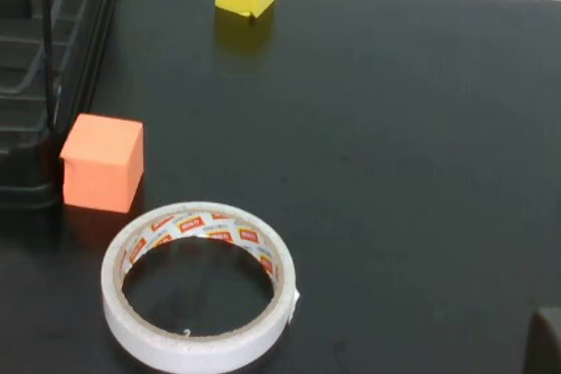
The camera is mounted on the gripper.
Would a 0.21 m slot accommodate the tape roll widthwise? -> yes
